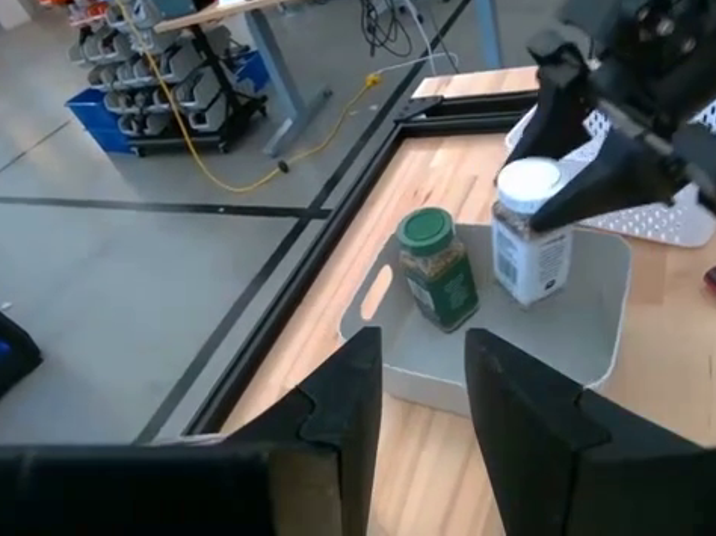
Give your best guess for how wide the green-capped spice jar at (x=435, y=264) is. -> 52 mm
In the actual world, the green-capped spice jar at (x=435, y=264) is how far from the white cap at (x=530, y=175)? -> 105 mm
Which sits closer to the camera, the white perforated basket at (x=677, y=225) or the white cap at (x=530, y=175), in this frame? -> The white cap
What depth does the camera see the green-capped spice jar at (x=435, y=264) at? -> 384 mm
